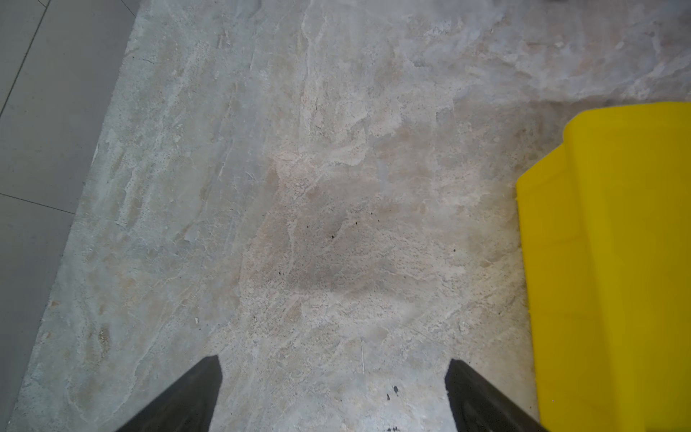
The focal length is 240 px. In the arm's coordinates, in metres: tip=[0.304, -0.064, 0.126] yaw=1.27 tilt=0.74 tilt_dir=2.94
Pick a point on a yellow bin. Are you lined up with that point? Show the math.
Yellow bin: pixel (605, 195)
Spot straight below the gripper: (351, 322)
Offset right in the picture: about 0.152 m
Offset up in the picture: about 0.073 m
Picture right, in the arm's axes = (cos(yaw), sin(yaw)) = (cos(1.27), sin(1.27)) = (0.296, 0.955)
Picture up, in the arm's axes = (-sin(yaw), cos(yaw)) = (-0.955, 0.296)
Move = offset right * picture right + offset up * picture up = 0.152 * (0.296, 0.955) + 0.073 * (-0.955, 0.296) = (-0.025, 0.167) m
Target = tip + move = (0.304, -0.064) + (-0.025, 0.167) = (0.279, 0.103) m
Length of the move = sqrt((-0.025)^2 + 0.167^2) = 0.169 m
Lined up (within 0.02 m)? 0.169 >= 0.02, so no
